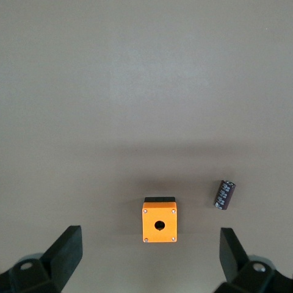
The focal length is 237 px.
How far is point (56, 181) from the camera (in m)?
0.533
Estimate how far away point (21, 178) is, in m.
0.531
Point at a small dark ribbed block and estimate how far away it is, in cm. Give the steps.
Location: (225, 194)
Edge pixels: (219, 208), (229, 181)
Apparent size = √((229 − 219)² + (208 − 181)²) = 29 px
Real size ≈ 6.4 cm
Depth = focal length × real size ÷ apparent size = 237 × 6.4 ÷ 29 = 52.3 cm
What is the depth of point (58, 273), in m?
0.119
